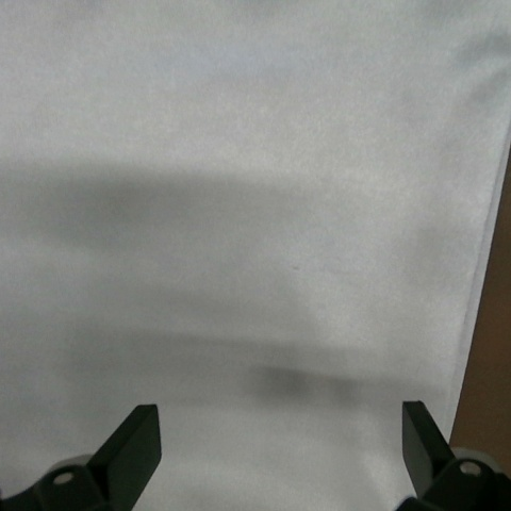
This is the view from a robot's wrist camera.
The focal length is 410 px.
Q: How much higher or lower than the tool line is the cloth located at [232, 199], as seen by the wrist camera (meters)? Roughly is fine. Answer in a sentence.
A: On the wrist cam picture, the cloth located at [232, 199] is away from where the fingers aim, vertically, by 0.08m up.
Q: What forward advance puts the fingertips level with the cloth located at [232, 199] (meters)? Roughly is fine. Answer in a sentence.
A: Along where the gripper points, the separation between its tips and the cloth located at [232, 199] is 0.03m.
Q: Relative to the gripper, how far over to the left or right is the cloth located at [232, 199] (meters)? Roughly is fine. Answer in a sentence.
A: The side-to-side move that centers the gripper on the cloth located at [232, 199] is 0.02m to the left.
